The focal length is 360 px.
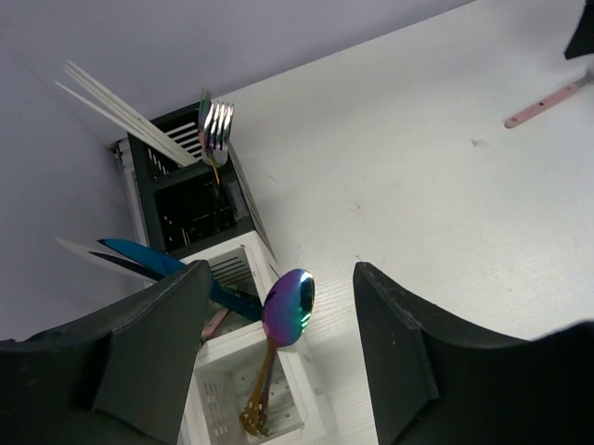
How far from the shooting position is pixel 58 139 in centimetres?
46.7

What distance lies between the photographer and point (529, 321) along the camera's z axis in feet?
1.326

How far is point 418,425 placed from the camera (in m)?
0.076

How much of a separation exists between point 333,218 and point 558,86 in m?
0.383

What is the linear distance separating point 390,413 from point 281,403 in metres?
0.326

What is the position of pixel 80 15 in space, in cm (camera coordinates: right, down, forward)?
(-25.8, -25.9, 43.5)

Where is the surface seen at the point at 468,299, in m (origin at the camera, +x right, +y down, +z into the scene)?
(0.205, 0.084, 0.423)

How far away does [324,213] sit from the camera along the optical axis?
49.5cm

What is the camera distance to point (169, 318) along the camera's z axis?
0.104m

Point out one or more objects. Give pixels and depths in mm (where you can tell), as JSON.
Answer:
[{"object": "iridescent spoon", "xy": [289, 306], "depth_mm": 287}, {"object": "silver fork", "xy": [215, 130], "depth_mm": 360}, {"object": "white slatted caddy", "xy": [297, 413]}, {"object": "black slatted caddy", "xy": [186, 199], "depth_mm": 426}]

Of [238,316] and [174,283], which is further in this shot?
[238,316]

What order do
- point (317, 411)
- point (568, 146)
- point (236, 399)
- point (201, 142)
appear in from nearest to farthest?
1. point (317, 411)
2. point (201, 142)
3. point (236, 399)
4. point (568, 146)

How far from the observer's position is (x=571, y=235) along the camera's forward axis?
17.09 inches

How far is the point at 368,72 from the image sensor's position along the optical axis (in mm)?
581

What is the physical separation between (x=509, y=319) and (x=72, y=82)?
642 mm

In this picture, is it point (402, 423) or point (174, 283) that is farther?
point (174, 283)

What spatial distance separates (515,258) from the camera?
43.4 cm

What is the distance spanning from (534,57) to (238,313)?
0.574m
